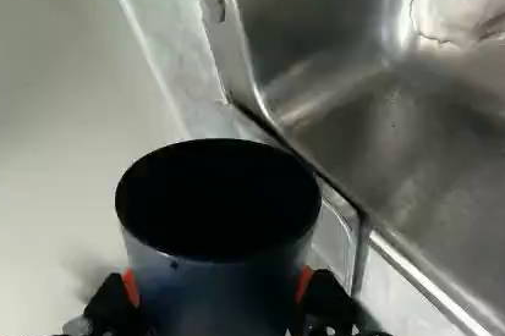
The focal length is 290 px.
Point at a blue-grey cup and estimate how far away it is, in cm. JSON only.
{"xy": [218, 214], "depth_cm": 17.1}
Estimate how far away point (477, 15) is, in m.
0.285
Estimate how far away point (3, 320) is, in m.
0.663
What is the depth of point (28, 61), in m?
0.391
